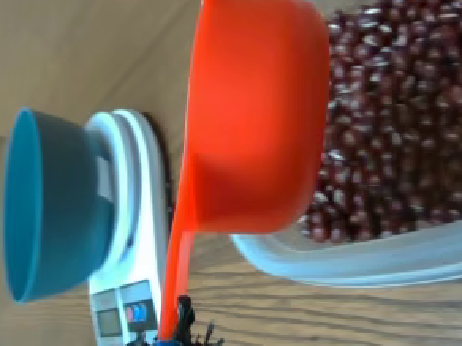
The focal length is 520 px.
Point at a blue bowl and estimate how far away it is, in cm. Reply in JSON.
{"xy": [57, 214], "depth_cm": 37.6}
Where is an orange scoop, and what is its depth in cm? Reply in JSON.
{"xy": [261, 48], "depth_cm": 11.0}
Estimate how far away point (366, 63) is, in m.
0.192
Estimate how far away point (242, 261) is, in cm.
32.3
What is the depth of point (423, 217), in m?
0.174
